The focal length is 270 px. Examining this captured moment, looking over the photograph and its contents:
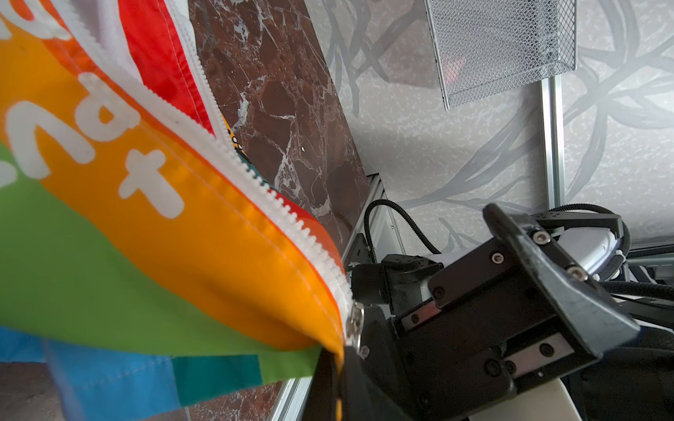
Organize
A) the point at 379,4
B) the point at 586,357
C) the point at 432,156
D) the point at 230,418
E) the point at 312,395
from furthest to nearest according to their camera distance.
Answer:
the point at 432,156, the point at 379,4, the point at 230,418, the point at 586,357, the point at 312,395

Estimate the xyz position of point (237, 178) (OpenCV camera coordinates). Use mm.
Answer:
(-33, -10, 89)

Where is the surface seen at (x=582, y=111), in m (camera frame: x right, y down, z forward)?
(0.460, -0.175, 0.493)

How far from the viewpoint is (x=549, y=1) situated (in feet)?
1.337

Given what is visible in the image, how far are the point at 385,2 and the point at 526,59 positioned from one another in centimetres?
27.1

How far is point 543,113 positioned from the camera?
1.629 feet

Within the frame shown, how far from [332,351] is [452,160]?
0.617 metres

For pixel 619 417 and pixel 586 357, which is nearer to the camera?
pixel 586 357

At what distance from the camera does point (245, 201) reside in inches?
3.43

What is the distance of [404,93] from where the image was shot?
0.578 meters

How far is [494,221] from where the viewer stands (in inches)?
3.92

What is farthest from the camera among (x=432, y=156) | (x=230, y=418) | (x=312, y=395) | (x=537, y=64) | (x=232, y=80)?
(x=432, y=156)

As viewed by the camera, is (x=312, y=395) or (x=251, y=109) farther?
(x=251, y=109)

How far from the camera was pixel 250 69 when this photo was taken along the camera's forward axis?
1.095 feet

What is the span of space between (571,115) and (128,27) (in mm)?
671

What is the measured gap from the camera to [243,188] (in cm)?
8.8

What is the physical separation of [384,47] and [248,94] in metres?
0.353

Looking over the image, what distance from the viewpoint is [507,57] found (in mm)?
425

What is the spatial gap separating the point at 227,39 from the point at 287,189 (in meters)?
0.177

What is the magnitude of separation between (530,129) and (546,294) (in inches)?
22.30

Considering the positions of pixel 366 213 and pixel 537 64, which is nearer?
pixel 537 64

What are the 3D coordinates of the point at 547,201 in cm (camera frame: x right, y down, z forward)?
(47.1, -2.0, 59.1)

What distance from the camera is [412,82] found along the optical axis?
562 mm
